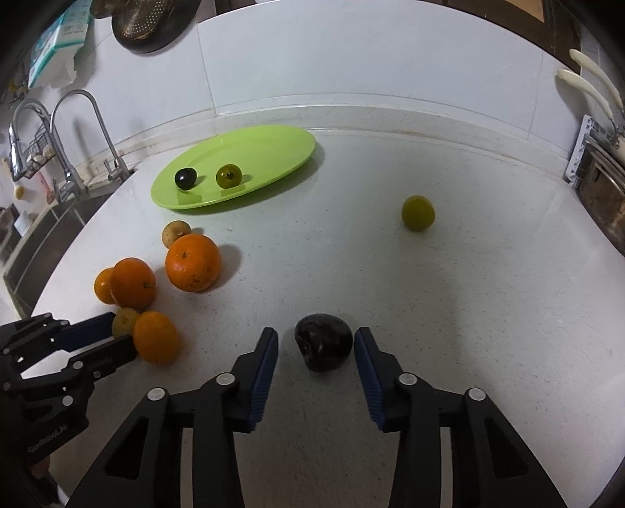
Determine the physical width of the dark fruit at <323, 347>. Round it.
About 3 cm
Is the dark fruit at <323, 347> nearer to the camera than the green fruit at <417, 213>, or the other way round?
The dark fruit
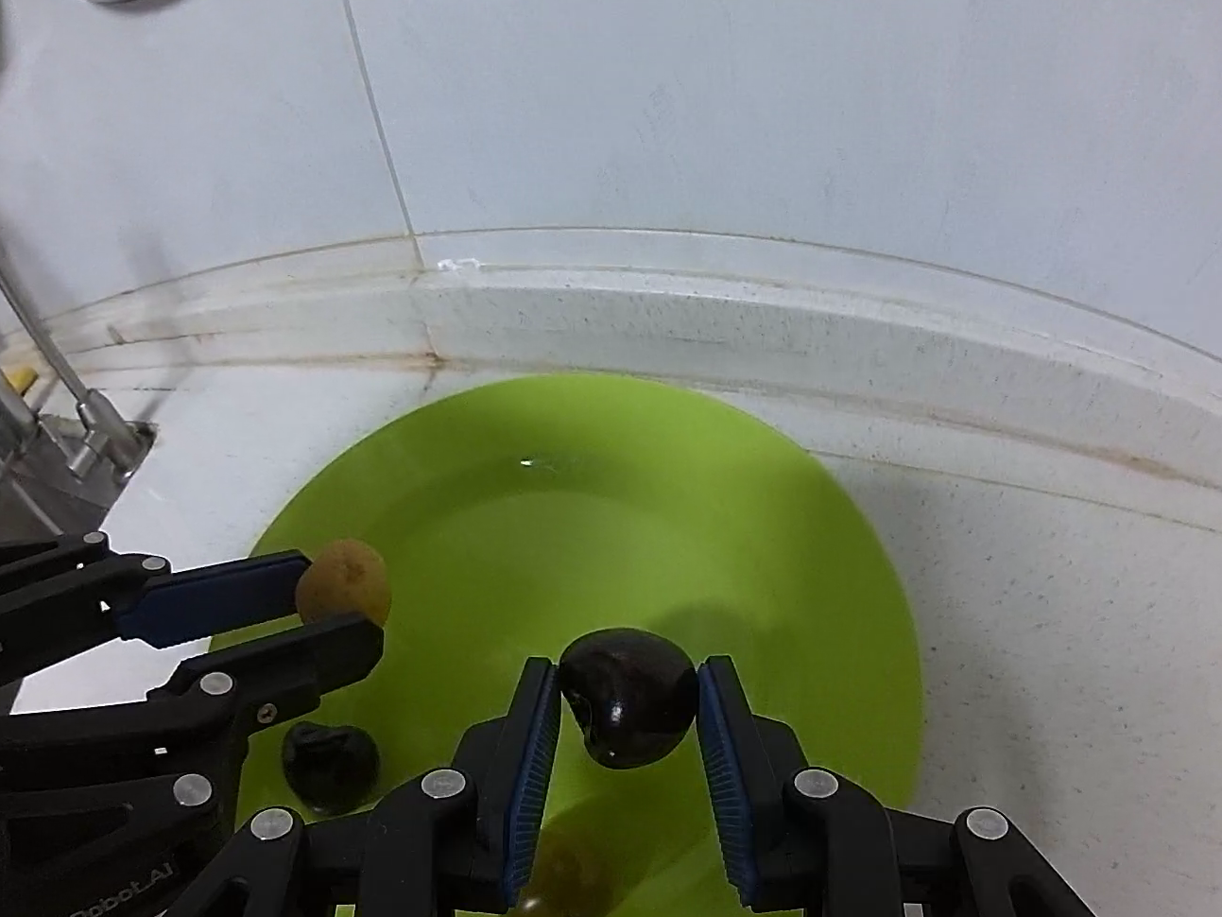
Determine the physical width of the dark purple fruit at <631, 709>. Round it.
About 3 cm
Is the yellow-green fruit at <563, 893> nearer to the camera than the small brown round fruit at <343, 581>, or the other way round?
The yellow-green fruit
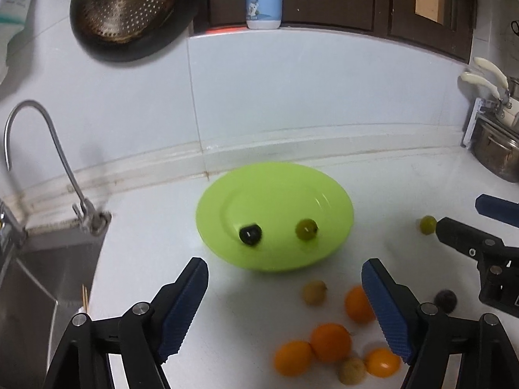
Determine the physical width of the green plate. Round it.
About 22 cm
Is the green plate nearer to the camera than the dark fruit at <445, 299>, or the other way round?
The dark fruit
